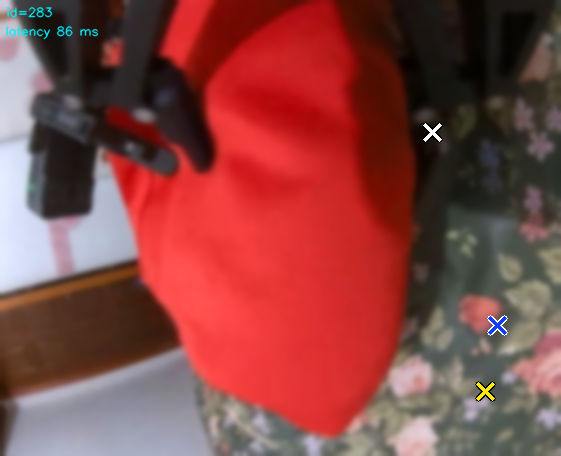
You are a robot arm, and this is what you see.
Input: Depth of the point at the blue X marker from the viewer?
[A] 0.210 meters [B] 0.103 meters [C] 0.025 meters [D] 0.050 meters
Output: [B] 0.103 meters
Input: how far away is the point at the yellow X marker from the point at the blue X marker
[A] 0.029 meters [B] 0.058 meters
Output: [B] 0.058 meters
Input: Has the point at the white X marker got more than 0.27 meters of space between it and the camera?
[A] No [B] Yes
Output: [A] No
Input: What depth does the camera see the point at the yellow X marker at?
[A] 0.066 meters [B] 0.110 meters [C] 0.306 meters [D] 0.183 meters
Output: [B] 0.110 meters
